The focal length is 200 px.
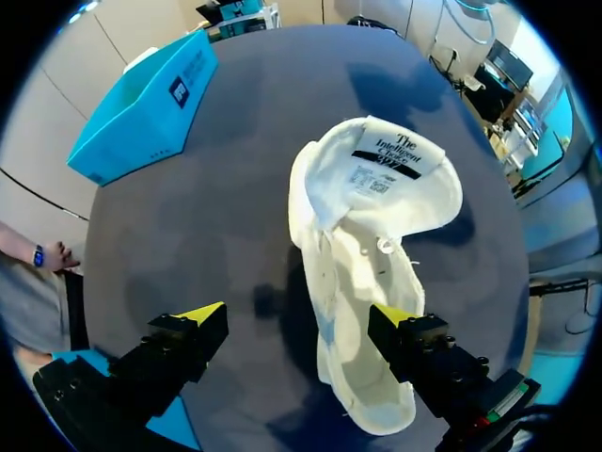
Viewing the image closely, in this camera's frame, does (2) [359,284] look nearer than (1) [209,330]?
No

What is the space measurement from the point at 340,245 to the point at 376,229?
0.077 m

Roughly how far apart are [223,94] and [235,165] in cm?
21.5

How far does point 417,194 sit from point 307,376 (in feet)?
0.722

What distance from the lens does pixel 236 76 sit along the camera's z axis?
350 millimetres

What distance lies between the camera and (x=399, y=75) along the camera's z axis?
1.042ft

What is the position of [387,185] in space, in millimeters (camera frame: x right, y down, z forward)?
(48, -25, 100)

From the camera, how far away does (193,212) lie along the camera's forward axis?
257 mm

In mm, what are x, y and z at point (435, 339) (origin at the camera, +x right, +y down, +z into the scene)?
(54, 43, 56)

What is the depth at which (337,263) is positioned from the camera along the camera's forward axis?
0.201 metres

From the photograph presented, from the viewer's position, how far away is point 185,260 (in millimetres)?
238

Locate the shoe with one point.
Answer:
[367,227]

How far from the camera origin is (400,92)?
298mm

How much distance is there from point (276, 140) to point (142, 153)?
0.835 ft

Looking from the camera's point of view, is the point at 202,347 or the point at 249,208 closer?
the point at 202,347

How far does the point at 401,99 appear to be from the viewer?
11.47 inches

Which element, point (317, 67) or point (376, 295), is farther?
point (317, 67)

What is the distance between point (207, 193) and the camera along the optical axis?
0.263 meters
